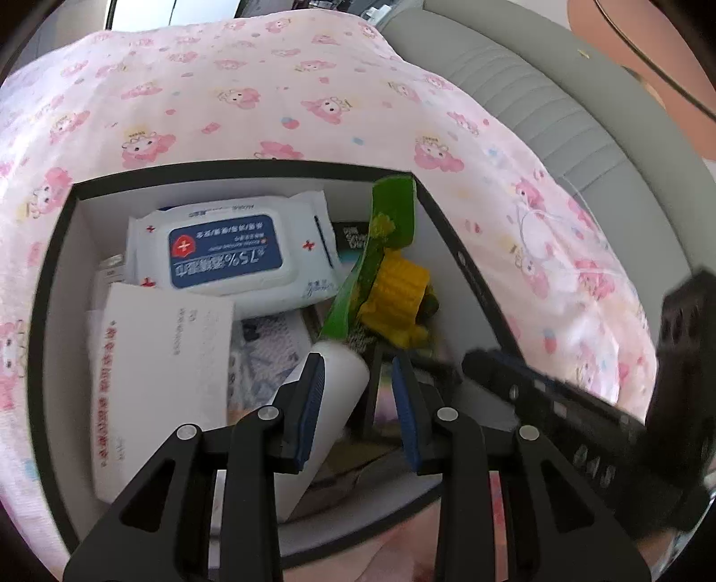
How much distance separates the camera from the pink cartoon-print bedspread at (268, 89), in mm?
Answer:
381
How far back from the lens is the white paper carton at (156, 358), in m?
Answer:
0.122
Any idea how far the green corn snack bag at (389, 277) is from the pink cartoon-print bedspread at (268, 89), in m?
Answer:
0.445
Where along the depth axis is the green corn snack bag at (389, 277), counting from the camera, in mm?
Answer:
191
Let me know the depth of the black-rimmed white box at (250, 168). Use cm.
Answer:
17.5
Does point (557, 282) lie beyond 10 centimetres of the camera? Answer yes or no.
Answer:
yes
